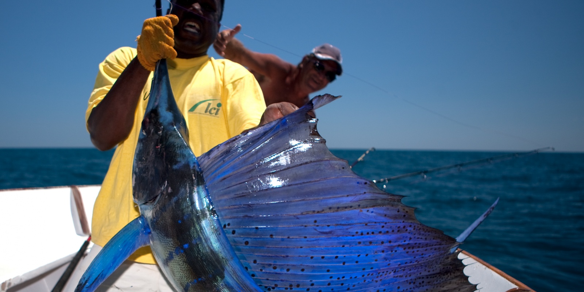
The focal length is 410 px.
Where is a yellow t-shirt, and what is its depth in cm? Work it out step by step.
Position in the image: (203, 112)
Edge pixels: (92, 240), (232, 63)
Apparent size = √((232 - 92)² + (240 - 63)²) = 226 px
Actual size ≈ 72.5 cm
Depth = focal length × actual size / apparent size = 410 × 72.5 / 226 = 131.5 cm
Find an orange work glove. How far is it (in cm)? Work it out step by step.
Position in the image: (156, 40)
Edge pixels: (145, 68), (169, 14)
Apparent size = √((169 - 145)² + (68 - 14)²) = 59 px
Actual size ≈ 15.5 cm
Depth = focal length × actual size / apparent size = 410 × 15.5 / 59 = 107.7 cm
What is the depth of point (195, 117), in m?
1.287
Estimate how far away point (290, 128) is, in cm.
89.9
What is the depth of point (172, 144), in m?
0.948
